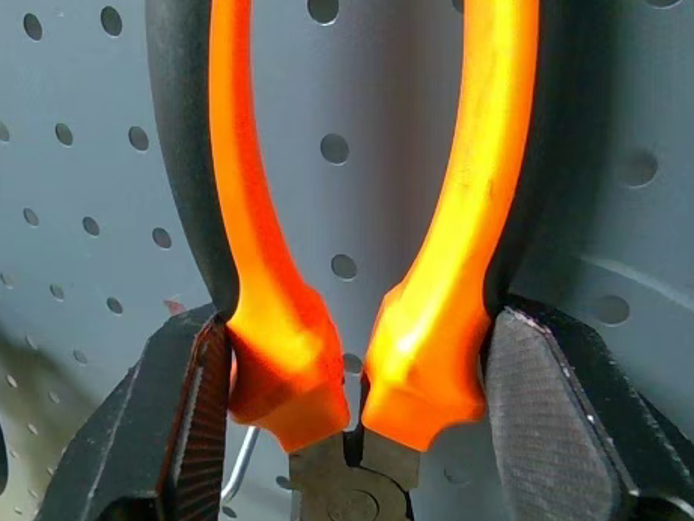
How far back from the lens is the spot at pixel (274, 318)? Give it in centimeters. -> 8.3
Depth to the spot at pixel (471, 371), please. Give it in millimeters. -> 90
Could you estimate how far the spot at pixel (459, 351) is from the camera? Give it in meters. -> 0.087
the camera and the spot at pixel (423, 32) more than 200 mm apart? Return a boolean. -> False
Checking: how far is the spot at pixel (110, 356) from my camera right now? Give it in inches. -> 6.9
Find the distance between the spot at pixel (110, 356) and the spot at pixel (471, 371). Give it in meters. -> 0.126
